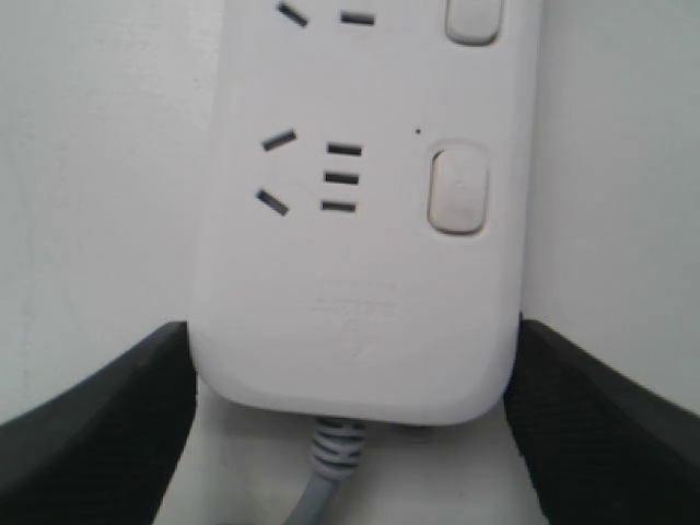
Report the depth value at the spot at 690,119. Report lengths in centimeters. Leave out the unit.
14.9
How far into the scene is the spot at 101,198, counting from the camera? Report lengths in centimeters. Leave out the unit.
14.2
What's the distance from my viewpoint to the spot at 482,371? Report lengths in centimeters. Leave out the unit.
10.9
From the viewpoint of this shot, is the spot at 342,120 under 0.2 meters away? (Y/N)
Y
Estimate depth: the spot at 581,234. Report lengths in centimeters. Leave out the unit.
14.6
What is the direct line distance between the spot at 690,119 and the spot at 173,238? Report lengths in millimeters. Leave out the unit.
144
